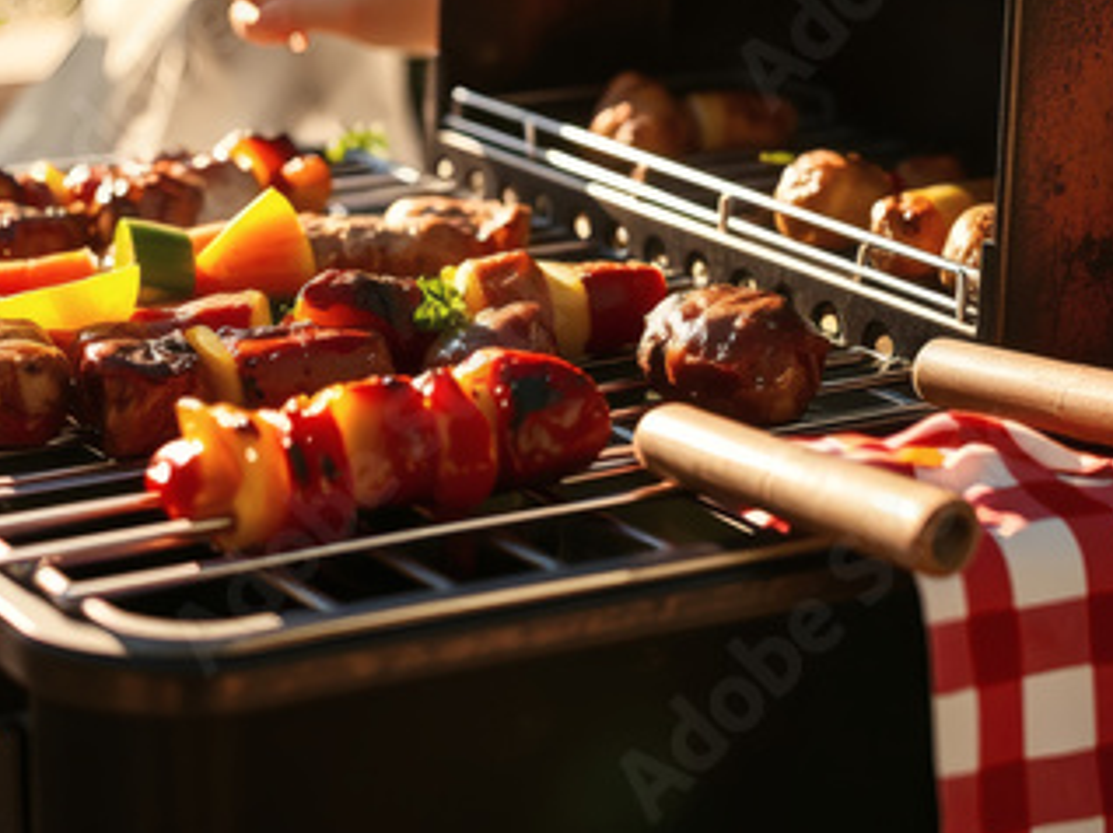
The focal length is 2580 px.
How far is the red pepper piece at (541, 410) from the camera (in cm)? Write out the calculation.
Opposite edges: (489, 348), (549, 481)
Physical span: about 10.1 cm
Span in pixels = sqrt((549 - 489)^2 + (481 - 348)^2) = 146 px
Depth = focal length * physical span / span in pixels = 2580 * 10.1 / 146 = 178.5 cm
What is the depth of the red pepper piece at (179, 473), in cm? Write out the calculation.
Opposite edges: (178, 438), (177, 519)
Physical span: about 5.1 cm
Span in pixels = sqrt((178 - 177)^2 + (519 - 438)^2) = 81 px
Depth = focal length * physical span / span in pixels = 2580 * 5.1 / 81 = 162.4 cm
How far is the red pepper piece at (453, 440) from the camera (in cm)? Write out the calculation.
Opposite edges: (446, 368), (466, 511)
Physical span: about 9.8 cm
Span in pixels = sqrt((466 - 446)^2 + (511 - 368)^2) = 144 px
Depth = focal length * physical span / span in pixels = 2580 * 9.8 / 144 = 175.6 cm
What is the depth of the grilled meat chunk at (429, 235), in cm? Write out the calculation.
Opposite edges: (309, 245), (529, 225)
Physical span: about 19.6 cm
Span in pixels = sqrt((529 - 309)^2 + (245 - 225)^2) = 221 px
Depth = focal length * physical span / span in pixels = 2580 * 19.6 / 221 = 228.8 cm
